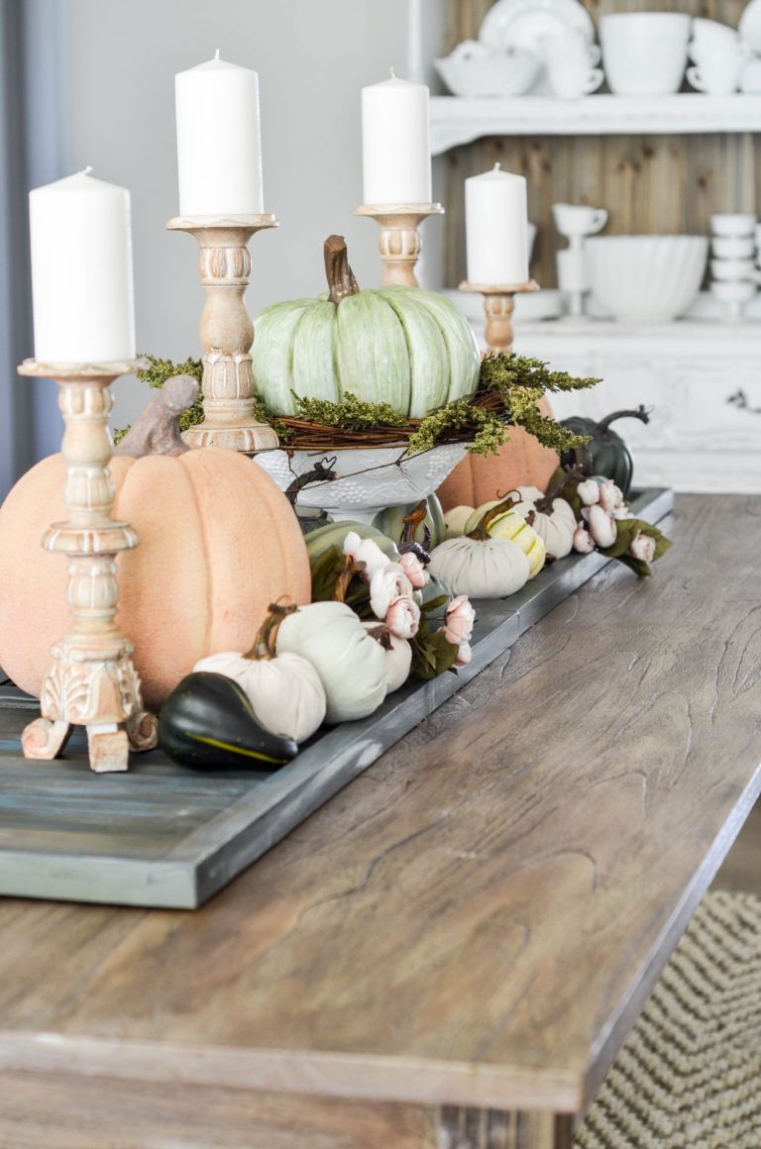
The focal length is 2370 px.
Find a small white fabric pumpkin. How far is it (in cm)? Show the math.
Position in the image: (274, 682)
Edges: (236, 651), (317, 729)
Apparent size = sqrt((317 - 236)^2 + (729 - 651)^2) = 112 px
Real size: about 8.8 cm
Distance = focal length * real size / apparent size = 2370 * 8.8 / 112 = 186.2 cm
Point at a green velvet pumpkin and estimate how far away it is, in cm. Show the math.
Position in the image: (365, 346)
Edges: (254, 342), (478, 351)
Apparent size = sqrt((478 - 254)^2 + (351 - 342)^2) = 224 px
Real size: about 21.7 cm
Distance = focal length * real size / apparent size = 2370 * 21.7 / 224 = 229.6 cm
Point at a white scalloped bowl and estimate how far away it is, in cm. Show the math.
Position in the image: (365, 476)
Edges: (271, 476), (452, 470)
Apparent size = sqrt((452 - 271)^2 + (476 - 470)^2) = 181 px
Real size: about 17.9 cm
Distance = focal length * real size / apparent size = 2370 * 17.9 / 181 = 234.4 cm
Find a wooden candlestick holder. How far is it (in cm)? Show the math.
Position in the image: (91, 590)
Edges: (84, 364), (98, 770)
Apparent size = sqrt((98 - 84)^2 + (770 - 364)^2) = 406 px
Real size: about 31.2 cm
Distance = focal length * real size / apparent size = 2370 * 31.2 / 406 = 182.1 cm
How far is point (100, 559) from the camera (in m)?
1.809
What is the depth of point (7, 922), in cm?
159.9
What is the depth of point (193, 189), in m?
2.126
